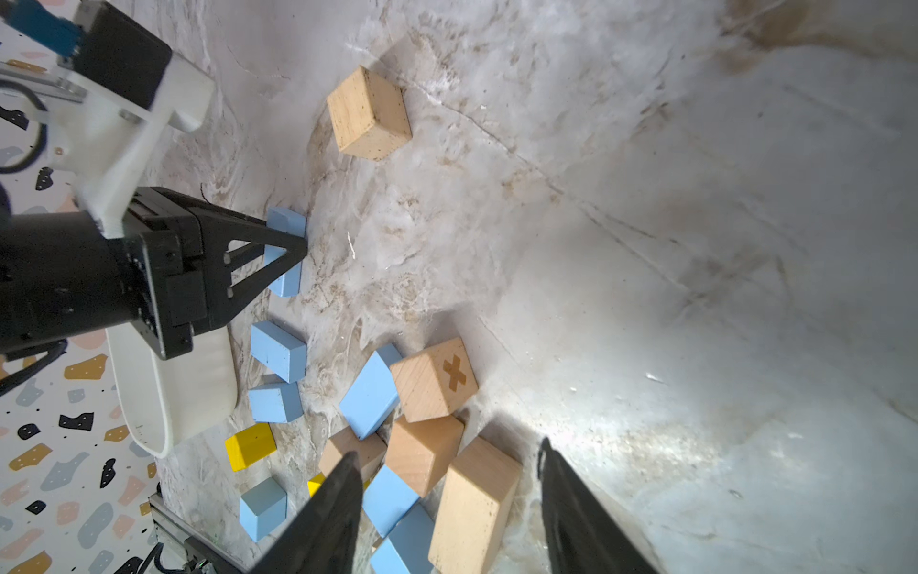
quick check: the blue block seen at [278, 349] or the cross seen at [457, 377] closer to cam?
Going with the cross.
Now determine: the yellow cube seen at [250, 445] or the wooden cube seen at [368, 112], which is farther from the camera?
The yellow cube is the farther one.
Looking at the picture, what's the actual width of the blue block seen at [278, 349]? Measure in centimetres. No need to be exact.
The blue block seen at [278, 349]: about 3 cm.
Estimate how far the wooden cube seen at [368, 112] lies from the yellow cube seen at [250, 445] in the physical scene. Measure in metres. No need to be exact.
0.30 m
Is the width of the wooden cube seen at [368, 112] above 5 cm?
No
